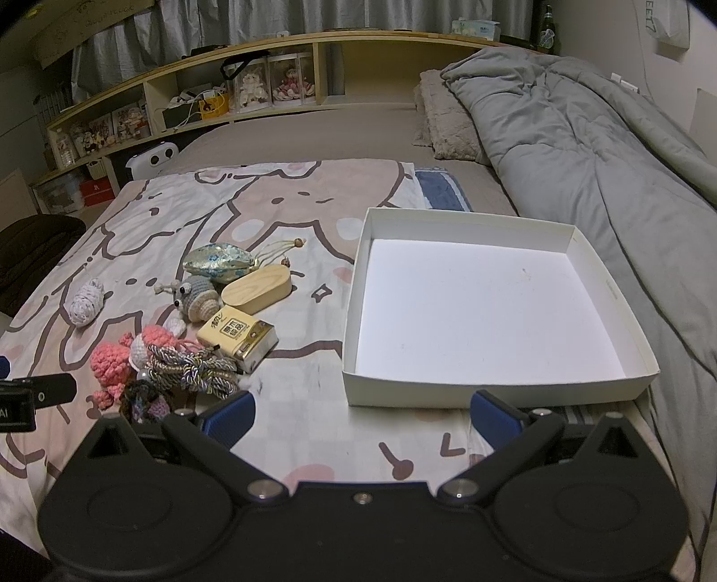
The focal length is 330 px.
**Question:** Which is nearer in depth, the grey duvet seen at (x=605, y=169) or the empty white box seen at (x=488, y=310)? Return JSON.
**Answer:** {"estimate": "empty white box"}

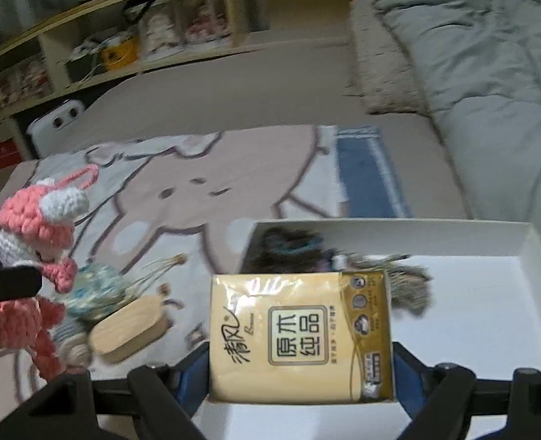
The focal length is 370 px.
**Question:** Which is nearer in depth, the tissue pack seen at (x=300, y=339) or the spot at pixel (x=19, y=337)? Return JSON.
**Answer:** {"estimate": "tissue pack seen at (x=300, y=339)"}

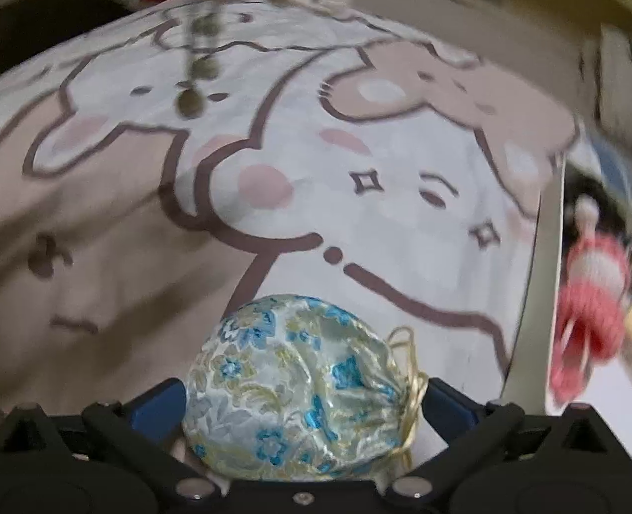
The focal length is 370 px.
**Question:** Which is nearer in depth, the box wall seen at (x=543, y=268) or the round brocade pouch seen at (x=299, y=388)? Return JSON.
**Answer:** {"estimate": "round brocade pouch"}

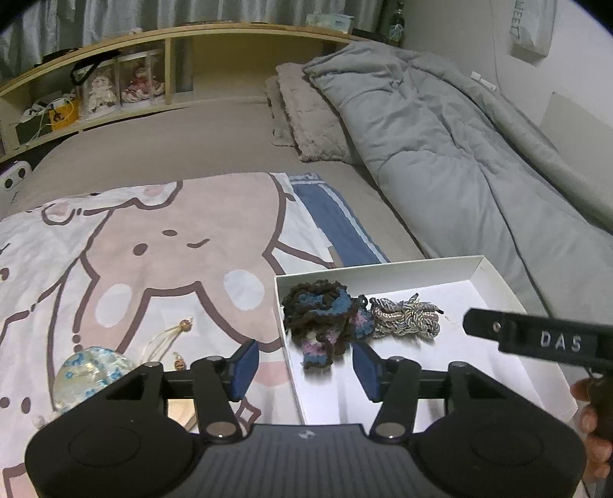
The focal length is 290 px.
**Question:** Which is nearer in depth, the blue striped cloth seen at (x=337, y=226) or the blue-flowered pouch seen at (x=88, y=375)? Return JSON.
**Answer:** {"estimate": "blue-flowered pouch"}

